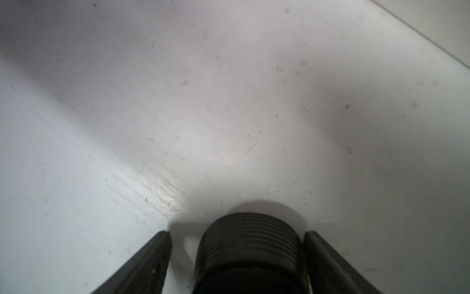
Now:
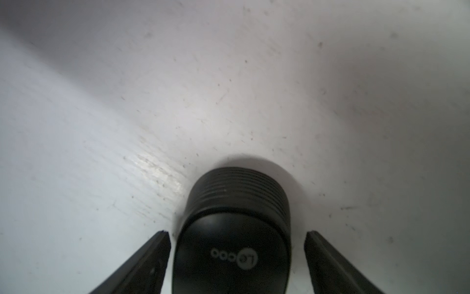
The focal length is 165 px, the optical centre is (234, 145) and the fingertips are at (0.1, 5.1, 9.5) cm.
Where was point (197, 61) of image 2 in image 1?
[229, 111]
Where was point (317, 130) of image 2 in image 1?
[342, 188]
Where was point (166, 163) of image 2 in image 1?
[188, 209]
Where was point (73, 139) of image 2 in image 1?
[94, 177]
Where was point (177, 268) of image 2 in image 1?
out of view
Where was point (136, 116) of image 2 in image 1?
[163, 158]
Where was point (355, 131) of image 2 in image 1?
[379, 191]
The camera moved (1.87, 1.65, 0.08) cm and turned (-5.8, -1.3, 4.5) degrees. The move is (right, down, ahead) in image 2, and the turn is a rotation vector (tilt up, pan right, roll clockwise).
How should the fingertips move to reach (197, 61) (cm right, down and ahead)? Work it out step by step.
Same point in image 1: (229, 111)
Lens distortion: small, but non-square pixels can throw off triangulation
Depth ~ 9.4 cm
Right of the camera ~ -2.1 cm
Down from the camera ~ -4.5 cm
From the fingertips = (right, down, depth) - fingertips = (-2.1, -4.5, 9.4) - (0.1, 5.1, 9.5) = (-2.2, -9.6, -0.1) cm
Is that point where the fingertips would close? no
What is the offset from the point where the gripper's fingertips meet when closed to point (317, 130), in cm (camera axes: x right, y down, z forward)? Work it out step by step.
Same point in image 1: (342, 188)
Lens distortion: small, but non-square pixels can throw off triangulation
Depth ~ 9.7 cm
Right of the camera = (x - centre x) * depth / focal length = (317 - 234) * 9.7 / 165 = 4.9 cm
Down from the camera = (y - centre y) * depth / focal length = (130 - 145) * 9.7 / 165 = -0.9 cm
From the fingertips = (right, down, depth) - fingertips = (4.9, -0.9, 9.7) - (0.1, 5.1, 9.5) = (4.8, -6.0, 0.2) cm
Is that point where the fingertips would close? no
